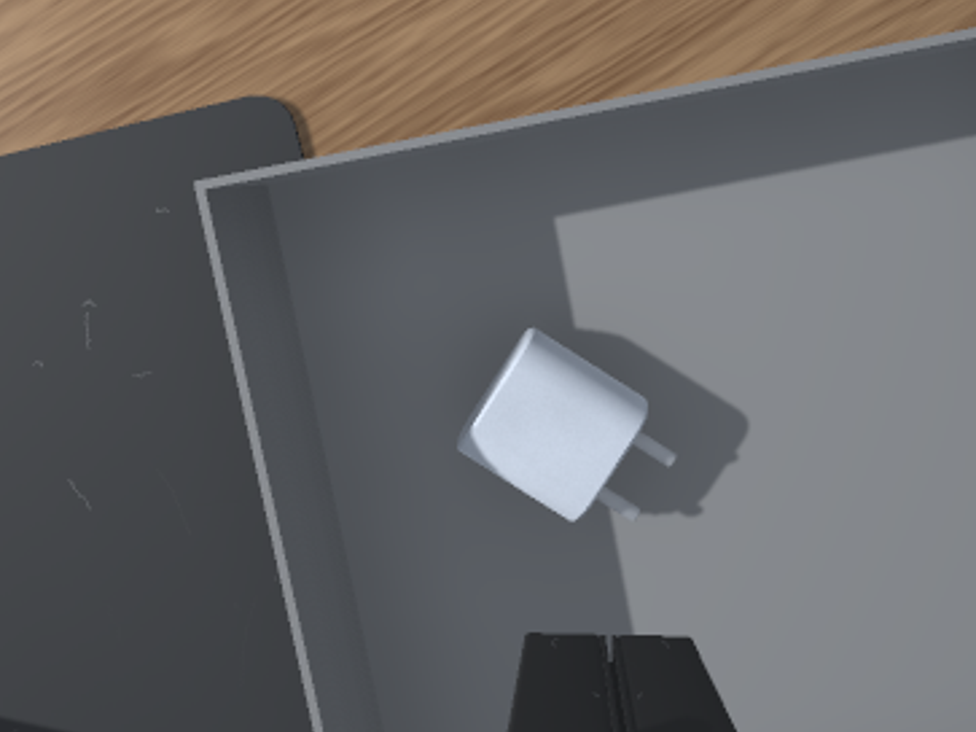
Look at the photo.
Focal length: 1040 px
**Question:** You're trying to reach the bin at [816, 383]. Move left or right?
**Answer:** For the bin at [816, 383], it's right.

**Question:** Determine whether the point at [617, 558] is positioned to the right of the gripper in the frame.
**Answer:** yes

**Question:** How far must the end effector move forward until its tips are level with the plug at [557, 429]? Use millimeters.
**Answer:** Around 150 mm to go.

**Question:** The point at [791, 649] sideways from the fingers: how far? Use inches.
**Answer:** Close to 2.7 in to the right.

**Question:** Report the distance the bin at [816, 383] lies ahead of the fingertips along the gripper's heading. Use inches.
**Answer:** 6.9 in ahead.

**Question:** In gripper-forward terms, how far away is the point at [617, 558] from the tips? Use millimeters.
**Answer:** 176 mm ahead.

